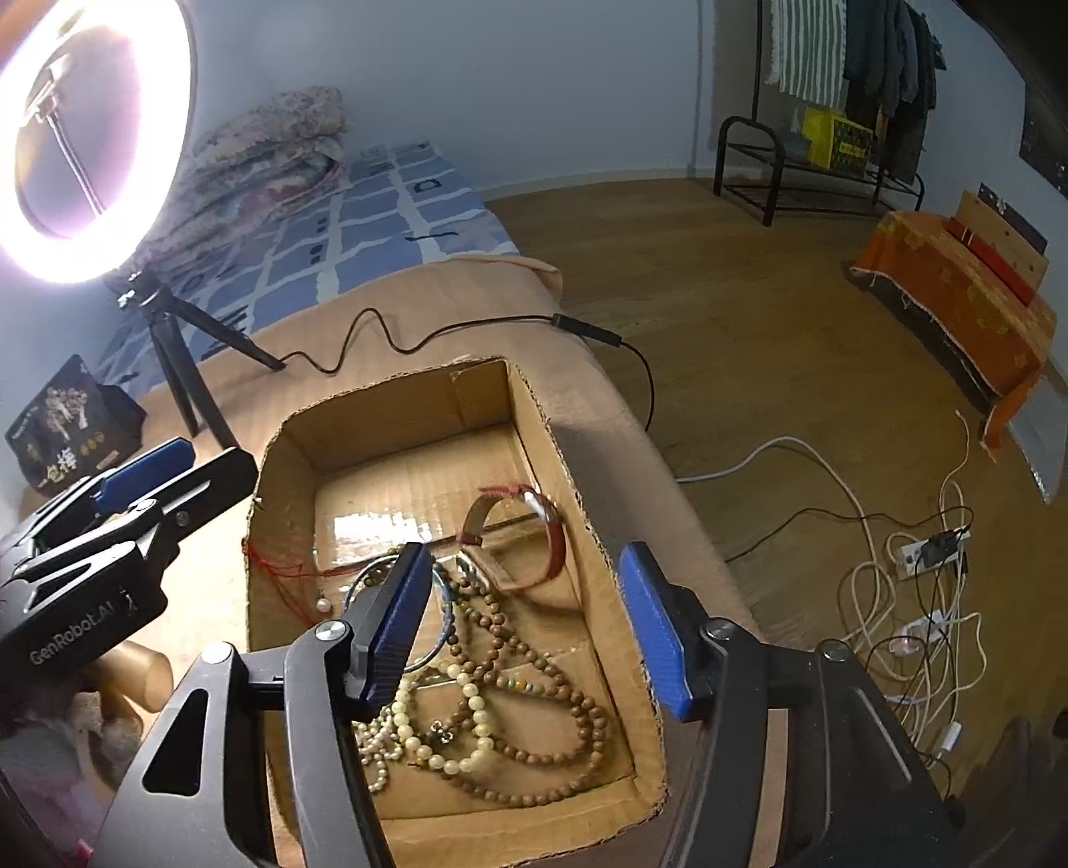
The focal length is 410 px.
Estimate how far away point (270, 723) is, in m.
0.133
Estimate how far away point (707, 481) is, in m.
0.608
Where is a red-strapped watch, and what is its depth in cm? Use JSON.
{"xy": [468, 537], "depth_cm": 23.5}
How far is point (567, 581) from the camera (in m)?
0.221
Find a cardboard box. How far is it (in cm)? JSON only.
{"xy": [376, 468], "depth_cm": 27.6}
